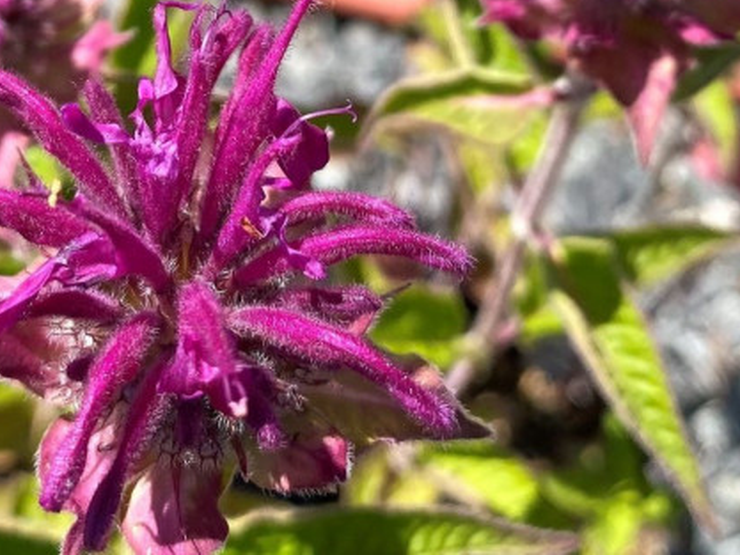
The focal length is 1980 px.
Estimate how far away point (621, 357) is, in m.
0.292
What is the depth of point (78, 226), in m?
0.237
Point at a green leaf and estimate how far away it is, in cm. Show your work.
Pixel: (625, 359)
Endpoints: (565, 238), (707, 522)
Size in the image = √((707 − 565)² + (522 − 238)²) = 318 px
Real size ≈ 4.7 cm
Distance from the camera = focal length × real size / size in the image = 1980 × 4.7 / 318 = 29.3 cm
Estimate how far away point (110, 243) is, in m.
0.236
